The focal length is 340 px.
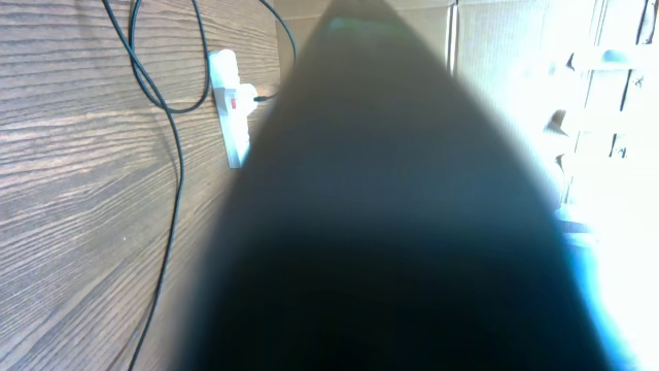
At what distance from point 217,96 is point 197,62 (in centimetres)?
6.3

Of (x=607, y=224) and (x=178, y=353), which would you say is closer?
(x=178, y=353)

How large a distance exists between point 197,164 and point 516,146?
0.77 m

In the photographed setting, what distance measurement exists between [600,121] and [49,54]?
3.398 ft

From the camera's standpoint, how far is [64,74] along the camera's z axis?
1.010 ft

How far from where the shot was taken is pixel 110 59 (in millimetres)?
357

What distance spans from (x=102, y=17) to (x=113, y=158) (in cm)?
14.8

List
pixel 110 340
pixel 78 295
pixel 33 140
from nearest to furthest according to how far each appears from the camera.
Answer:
pixel 33 140 < pixel 78 295 < pixel 110 340

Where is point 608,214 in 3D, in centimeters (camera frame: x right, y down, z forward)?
(73.1, 7.6, 87.2)

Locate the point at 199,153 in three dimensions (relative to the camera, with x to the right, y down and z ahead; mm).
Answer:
(-206, -52, 523)

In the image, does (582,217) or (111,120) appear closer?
(111,120)

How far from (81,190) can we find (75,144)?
44 mm

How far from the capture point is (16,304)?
0.27 meters

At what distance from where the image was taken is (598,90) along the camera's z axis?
2.553 feet

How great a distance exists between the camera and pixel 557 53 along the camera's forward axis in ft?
2.52

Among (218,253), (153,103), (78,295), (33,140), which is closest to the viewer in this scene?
(33,140)

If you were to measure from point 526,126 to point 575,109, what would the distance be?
0.11 meters

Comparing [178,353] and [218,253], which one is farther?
[218,253]

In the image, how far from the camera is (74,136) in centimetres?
31.9

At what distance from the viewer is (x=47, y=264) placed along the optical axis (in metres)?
0.29

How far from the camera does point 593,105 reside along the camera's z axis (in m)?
0.79

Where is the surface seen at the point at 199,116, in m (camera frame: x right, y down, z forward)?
(-0.206, -0.108, 0.522)

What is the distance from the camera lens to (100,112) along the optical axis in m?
0.35
